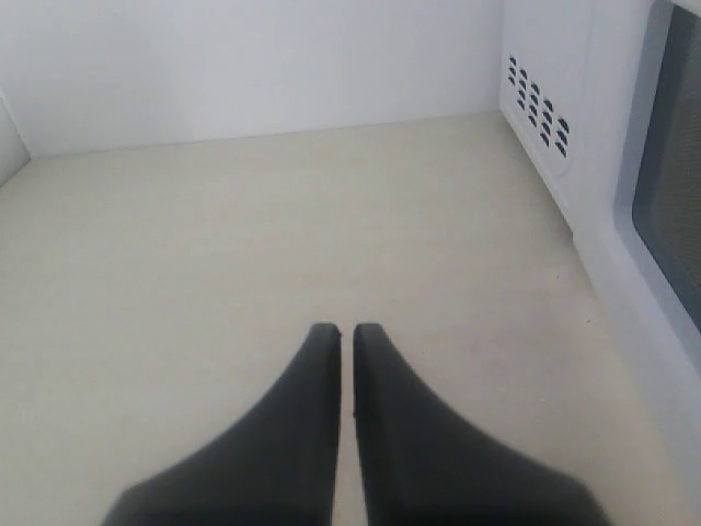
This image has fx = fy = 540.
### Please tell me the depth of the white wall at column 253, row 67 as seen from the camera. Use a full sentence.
In this image, the depth of the white wall at column 253, row 67 is roughly 24.2 inches.

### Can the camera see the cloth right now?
No.

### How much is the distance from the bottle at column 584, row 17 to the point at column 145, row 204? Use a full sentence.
I can't find the bottle in this picture.

